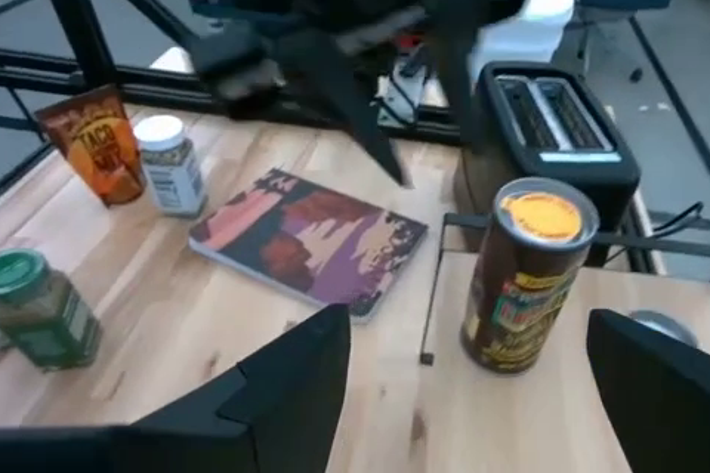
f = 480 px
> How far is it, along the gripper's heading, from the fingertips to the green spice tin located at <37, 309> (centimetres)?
21.5 centimetres.
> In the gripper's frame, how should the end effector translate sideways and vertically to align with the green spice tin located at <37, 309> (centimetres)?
Left 29.9 centimetres, down 11.1 centimetres.
